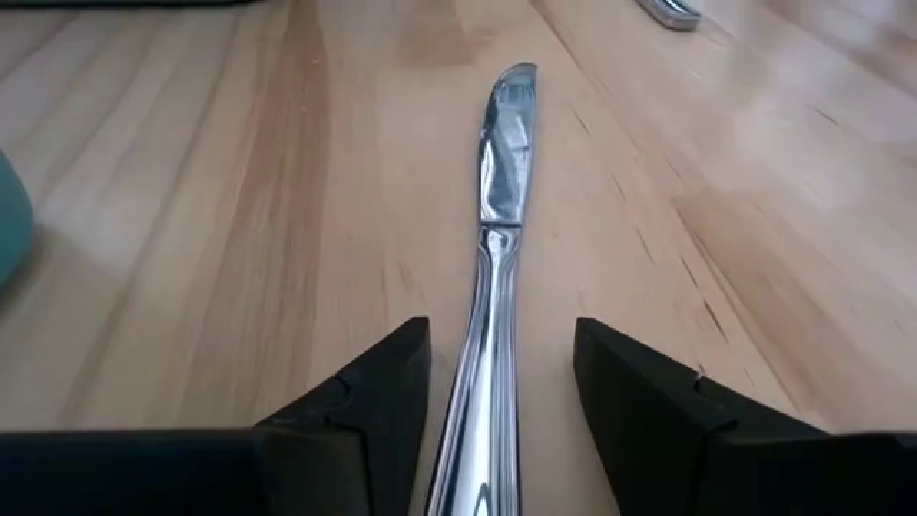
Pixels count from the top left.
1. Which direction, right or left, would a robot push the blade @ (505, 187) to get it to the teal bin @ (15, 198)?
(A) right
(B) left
(B)
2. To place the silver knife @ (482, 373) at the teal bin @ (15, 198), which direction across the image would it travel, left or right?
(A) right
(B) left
(B)
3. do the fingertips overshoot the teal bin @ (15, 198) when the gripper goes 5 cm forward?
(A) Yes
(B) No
(A)
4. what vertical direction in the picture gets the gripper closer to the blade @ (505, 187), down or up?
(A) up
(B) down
(A)
